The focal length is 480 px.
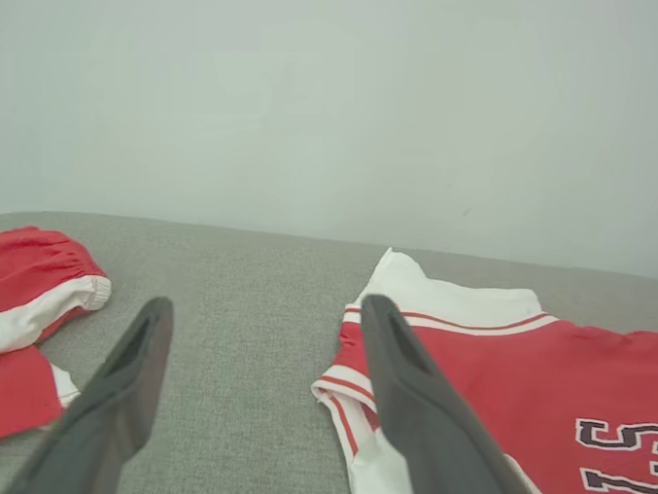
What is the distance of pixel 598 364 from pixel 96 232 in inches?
16.43

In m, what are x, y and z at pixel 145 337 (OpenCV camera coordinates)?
(-0.036, 0.018, 0.088)

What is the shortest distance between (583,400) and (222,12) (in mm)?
514

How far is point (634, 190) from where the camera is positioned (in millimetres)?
683

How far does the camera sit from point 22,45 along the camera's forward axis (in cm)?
52.6

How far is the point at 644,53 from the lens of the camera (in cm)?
61.6

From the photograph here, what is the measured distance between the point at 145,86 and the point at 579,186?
1.866 ft

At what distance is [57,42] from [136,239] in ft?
0.976

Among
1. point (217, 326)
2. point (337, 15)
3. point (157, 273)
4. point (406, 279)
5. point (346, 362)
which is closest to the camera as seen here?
point (346, 362)

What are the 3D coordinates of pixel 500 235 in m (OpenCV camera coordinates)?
(0.231, -0.014, 0.689)

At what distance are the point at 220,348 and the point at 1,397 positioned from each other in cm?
12.4

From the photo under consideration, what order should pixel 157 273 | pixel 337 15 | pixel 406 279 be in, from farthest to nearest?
1. pixel 337 15
2. pixel 406 279
3. pixel 157 273

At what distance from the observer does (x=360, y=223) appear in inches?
25.94

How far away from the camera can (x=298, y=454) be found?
0.229 meters

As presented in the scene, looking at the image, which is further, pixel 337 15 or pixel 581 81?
pixel 581 81

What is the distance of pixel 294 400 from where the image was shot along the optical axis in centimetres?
26.0

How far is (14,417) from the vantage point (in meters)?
0.204

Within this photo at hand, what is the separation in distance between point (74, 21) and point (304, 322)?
0.460 meters

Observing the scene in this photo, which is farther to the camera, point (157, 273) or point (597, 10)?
point (597, 10)

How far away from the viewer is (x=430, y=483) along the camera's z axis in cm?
7.4

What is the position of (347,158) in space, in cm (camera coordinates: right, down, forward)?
(2.1, -11.1, 62.4)

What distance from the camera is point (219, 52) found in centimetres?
55.8

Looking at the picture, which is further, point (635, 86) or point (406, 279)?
point (635, 86)
